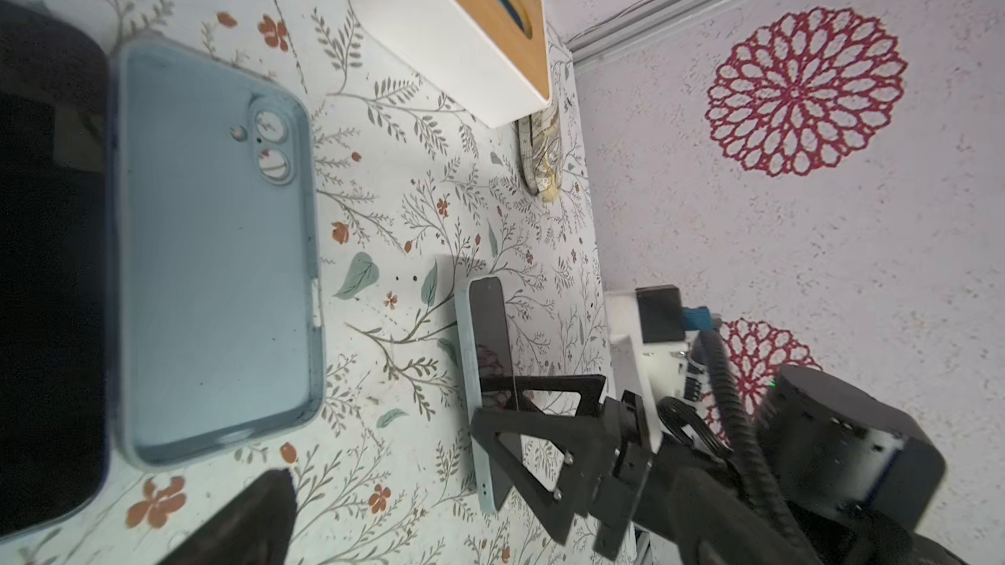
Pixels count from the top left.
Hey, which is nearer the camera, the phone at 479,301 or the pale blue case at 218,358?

the pale blue case

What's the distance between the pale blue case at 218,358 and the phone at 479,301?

0.162 m

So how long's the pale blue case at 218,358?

0.155 m

